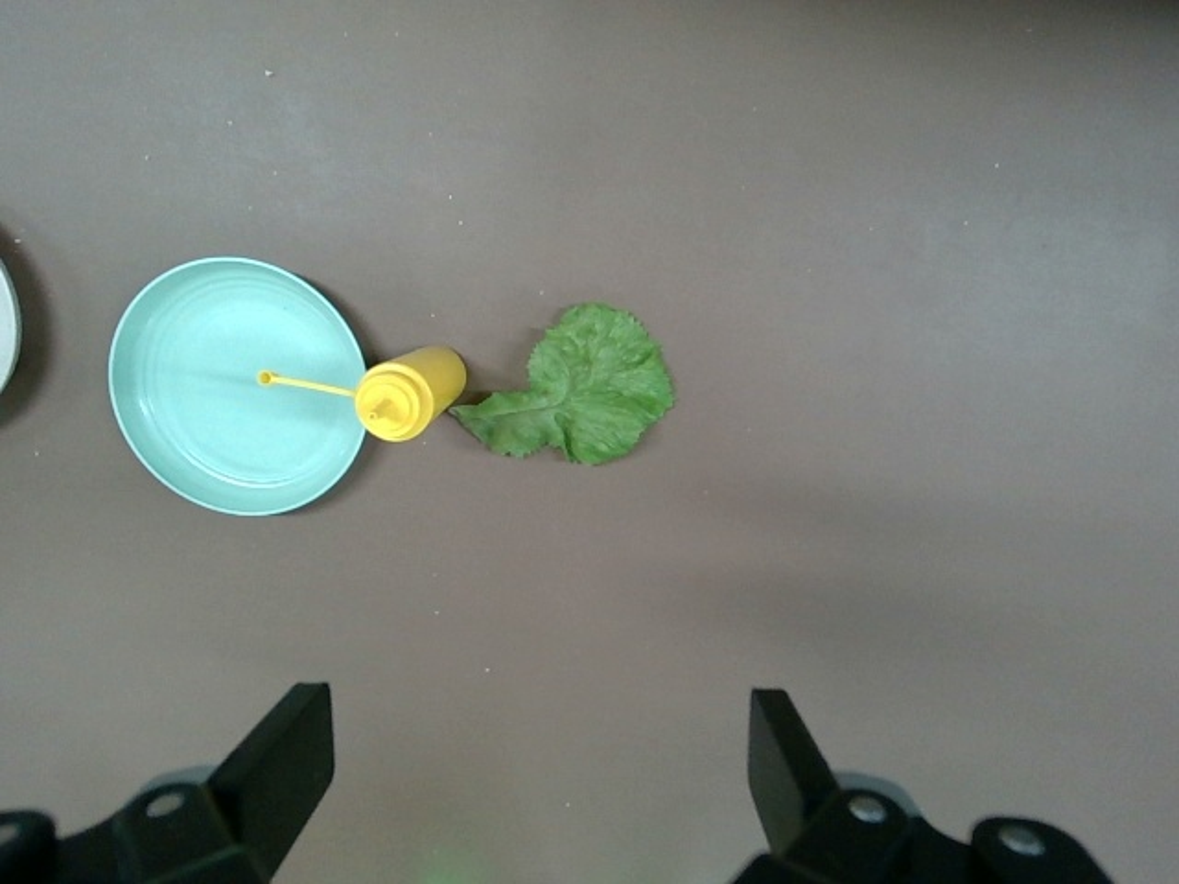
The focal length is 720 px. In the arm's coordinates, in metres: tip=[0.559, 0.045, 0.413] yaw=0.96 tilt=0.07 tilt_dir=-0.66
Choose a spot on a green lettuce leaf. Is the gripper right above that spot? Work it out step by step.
Green lettuce leaf: pixel (599, 378)
Spot straight below the gripper: (576, 429)
Offset right in the image ~ 0.019 m
Offset up in the image ~ 0.039 m
Image right, in the arm's axes = (cos(yaw), sin(yaw)) = (cos(0.96), sin(0.96)) = (0.574, 0.819)
Image up, in the arm's axes = (-sin(yaw), cos(yaw)) = (-0.819, 0.574)
Move = offset right * image right + offset up * image up = 0.019 * (0.574, 0.819) + 0.039 * (-0.819, 0.574) = (-0.021, 0.038) m
Goal = tip + move = (0.559, 0.045) + (-0.021, 0.038) = (0.538, 0.083) m
Length of the move = sqrt((-0.021)**2 + 0.038**2) = 0.043 m
Lined up (within 0.02 m)? 0.043 >= 0.02, so no
